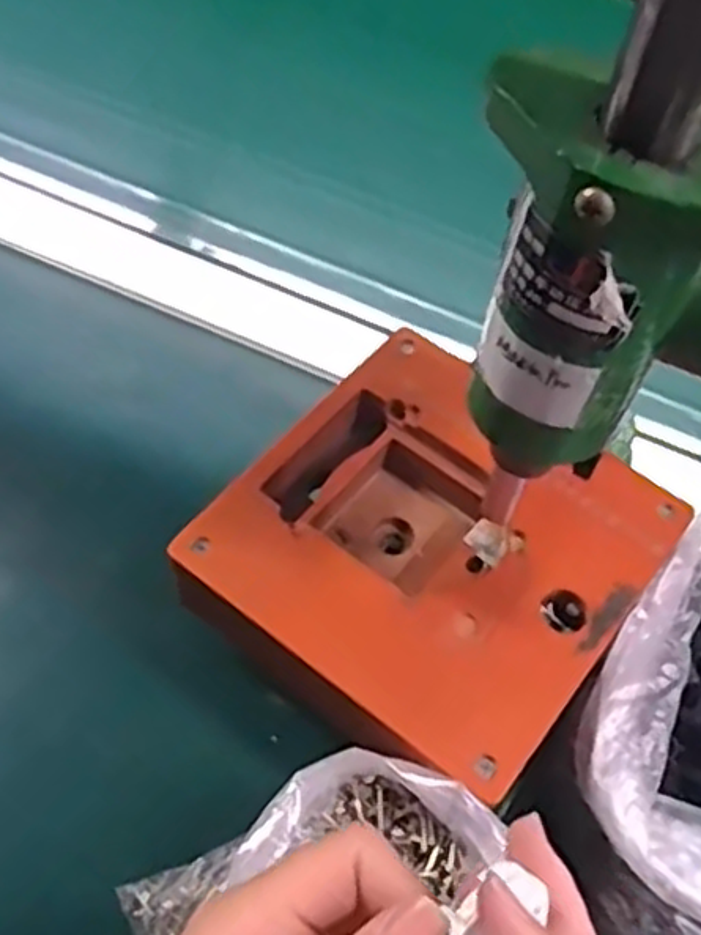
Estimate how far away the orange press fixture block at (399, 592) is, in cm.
38.1
